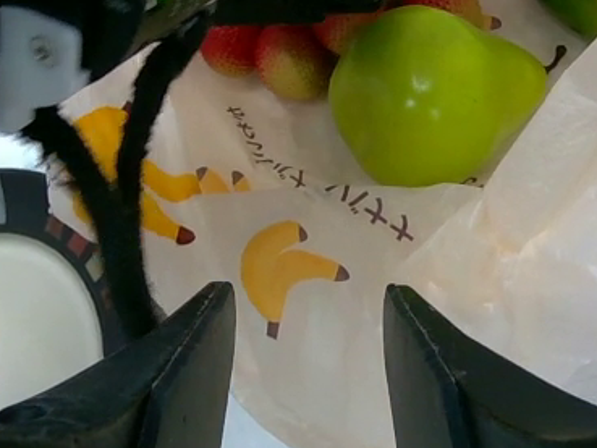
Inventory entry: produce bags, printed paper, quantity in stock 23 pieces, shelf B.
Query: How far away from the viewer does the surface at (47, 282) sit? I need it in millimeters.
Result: about 319 mm
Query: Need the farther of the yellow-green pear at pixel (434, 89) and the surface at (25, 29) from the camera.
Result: the yellow-green pear at pixel (434, 89)
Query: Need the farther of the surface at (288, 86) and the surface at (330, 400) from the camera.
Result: the surface at (288, 86)
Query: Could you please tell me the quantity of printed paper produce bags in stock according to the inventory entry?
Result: The inventory entry lists 23 pieces in stock.
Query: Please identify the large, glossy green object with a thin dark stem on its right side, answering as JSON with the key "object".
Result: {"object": "pear"}
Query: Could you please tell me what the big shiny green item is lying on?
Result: It is lying on a pale, crinkled sheet or bag with printed designs.
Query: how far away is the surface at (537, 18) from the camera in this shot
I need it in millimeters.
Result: about 293 mm
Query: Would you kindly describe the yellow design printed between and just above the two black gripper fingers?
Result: It is a printed picture of yellow bananas with dark brown tips.
